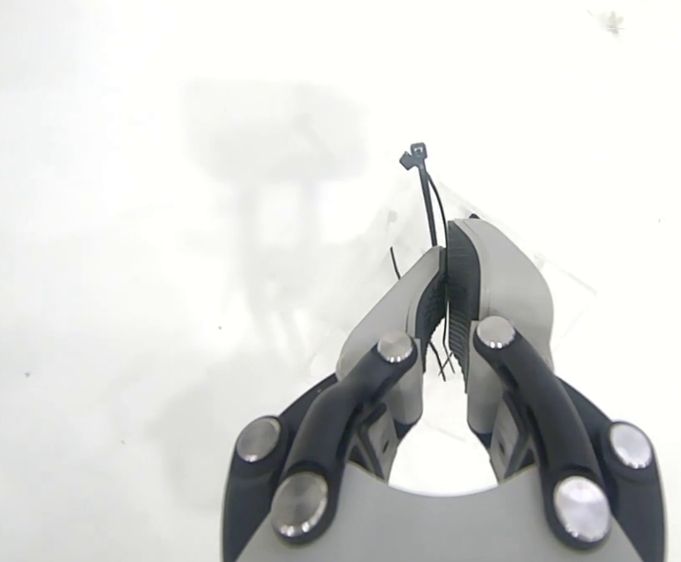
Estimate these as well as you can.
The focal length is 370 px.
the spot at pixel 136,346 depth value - 20.6 cm
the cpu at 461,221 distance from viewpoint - no cpu visible
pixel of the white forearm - not in the image
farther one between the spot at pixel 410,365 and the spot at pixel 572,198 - the spot at pixel 572,198
